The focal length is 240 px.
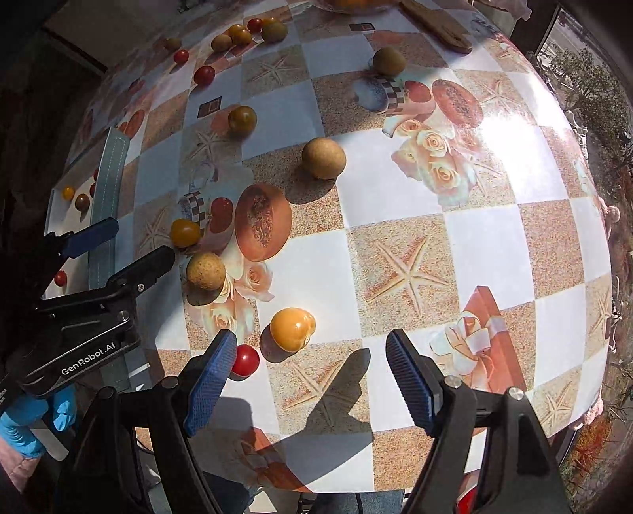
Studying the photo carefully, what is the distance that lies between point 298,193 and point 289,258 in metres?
0.042

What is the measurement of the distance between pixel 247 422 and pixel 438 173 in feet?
0.712

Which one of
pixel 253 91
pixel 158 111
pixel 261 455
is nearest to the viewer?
pixel 261 455

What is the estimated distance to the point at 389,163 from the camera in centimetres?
13.9

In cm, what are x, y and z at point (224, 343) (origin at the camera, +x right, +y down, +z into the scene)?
(-3.7, 3.2, 9.9)

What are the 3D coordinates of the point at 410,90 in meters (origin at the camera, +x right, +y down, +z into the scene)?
(0.076, -0.137, 0.137)

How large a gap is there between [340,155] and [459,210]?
8.1 cm

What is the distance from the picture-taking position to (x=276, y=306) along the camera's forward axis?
0.150m

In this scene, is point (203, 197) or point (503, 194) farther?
point (203, 197)

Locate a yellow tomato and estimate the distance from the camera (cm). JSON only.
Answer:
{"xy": [293, 328], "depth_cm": 12.6}

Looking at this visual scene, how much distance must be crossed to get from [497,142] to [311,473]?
0.282 m

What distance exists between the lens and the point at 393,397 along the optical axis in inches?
5.12

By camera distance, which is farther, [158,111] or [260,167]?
[158,111]

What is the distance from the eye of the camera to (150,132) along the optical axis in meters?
0.193

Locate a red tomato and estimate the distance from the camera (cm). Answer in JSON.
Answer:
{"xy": [244, 359], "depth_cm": 13.6}

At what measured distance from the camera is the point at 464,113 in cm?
12.7

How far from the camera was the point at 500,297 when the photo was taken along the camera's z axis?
118mm

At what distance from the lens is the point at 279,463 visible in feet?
0.460

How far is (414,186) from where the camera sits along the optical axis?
13.5 cm
